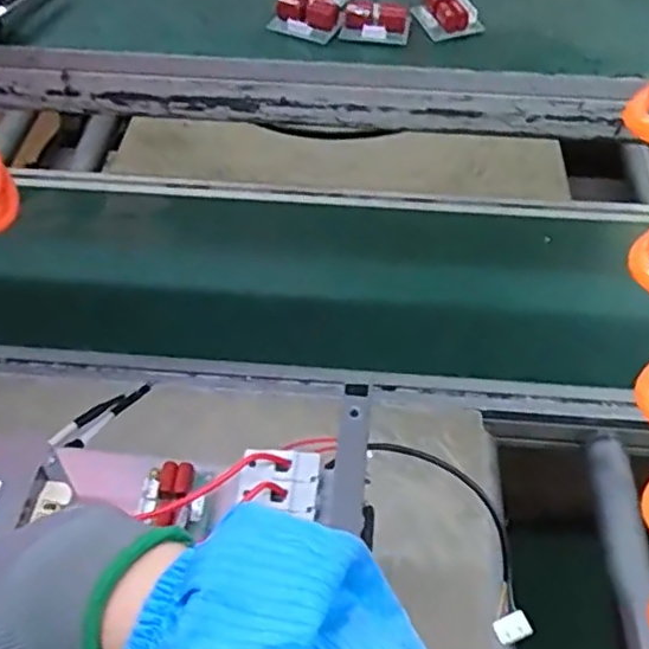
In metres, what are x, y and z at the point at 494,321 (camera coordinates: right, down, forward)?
(0.248, -0.005, 1.063)

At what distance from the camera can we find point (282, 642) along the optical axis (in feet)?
0.788

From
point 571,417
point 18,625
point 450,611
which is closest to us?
point 18,625

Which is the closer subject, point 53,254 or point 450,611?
point 450,611

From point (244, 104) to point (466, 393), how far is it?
1.417 feet

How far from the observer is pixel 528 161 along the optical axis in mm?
1091

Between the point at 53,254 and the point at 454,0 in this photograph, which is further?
the point at 53,254

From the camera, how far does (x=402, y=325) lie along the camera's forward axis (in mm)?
958

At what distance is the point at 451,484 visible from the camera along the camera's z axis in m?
0.759

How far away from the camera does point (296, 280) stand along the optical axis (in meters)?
1.096

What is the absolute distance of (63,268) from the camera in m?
1.013

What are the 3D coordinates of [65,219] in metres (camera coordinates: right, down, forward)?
(-0.355, -0.144, 0.996)

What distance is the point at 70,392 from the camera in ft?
2.776

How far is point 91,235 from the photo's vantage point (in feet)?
3.312

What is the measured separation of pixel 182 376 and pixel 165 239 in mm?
269

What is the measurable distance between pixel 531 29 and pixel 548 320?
0.528 metres

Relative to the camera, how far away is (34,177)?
1.023m

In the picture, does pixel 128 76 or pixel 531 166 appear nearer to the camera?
pixel 128 76

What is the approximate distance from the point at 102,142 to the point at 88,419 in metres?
0.625

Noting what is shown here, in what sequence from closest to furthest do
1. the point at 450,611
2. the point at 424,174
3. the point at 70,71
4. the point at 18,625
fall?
the point at 18,625 → the point at 70,71 → the point at 450,611 → the point at 424,174

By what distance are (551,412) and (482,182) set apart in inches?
15.58

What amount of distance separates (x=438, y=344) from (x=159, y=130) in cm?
51.8

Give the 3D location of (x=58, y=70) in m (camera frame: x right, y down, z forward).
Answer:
(-0.210, -0.201, 0.573)
